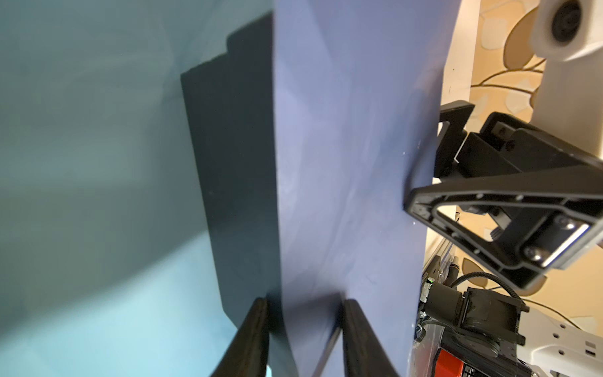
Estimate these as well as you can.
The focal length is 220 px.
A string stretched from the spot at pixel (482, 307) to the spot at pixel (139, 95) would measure 519 mm.
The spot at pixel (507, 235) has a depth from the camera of 137 mm.
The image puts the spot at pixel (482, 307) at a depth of 373 mm.
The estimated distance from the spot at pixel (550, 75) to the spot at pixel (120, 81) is 257 mm.
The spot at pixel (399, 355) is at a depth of 174 mm.
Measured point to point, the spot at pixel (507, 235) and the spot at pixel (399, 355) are 114 mm apart.
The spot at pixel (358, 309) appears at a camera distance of 85 mm.
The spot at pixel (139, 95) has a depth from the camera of 94 mm.
